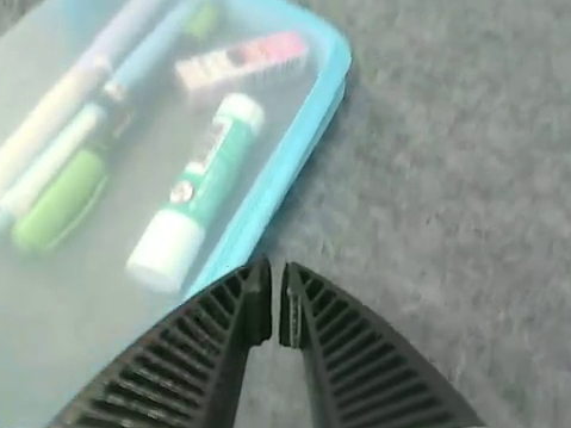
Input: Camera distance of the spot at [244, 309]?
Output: 0.12 meters
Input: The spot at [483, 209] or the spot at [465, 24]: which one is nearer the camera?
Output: the spot at [483, 209]
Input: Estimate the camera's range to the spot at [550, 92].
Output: 0.27 meters
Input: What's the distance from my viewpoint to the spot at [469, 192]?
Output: 0.23 meters
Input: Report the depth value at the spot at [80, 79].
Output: 0.23 meters
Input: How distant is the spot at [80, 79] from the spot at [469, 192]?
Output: 0.17 meters
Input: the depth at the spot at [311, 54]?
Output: 0.25 meters
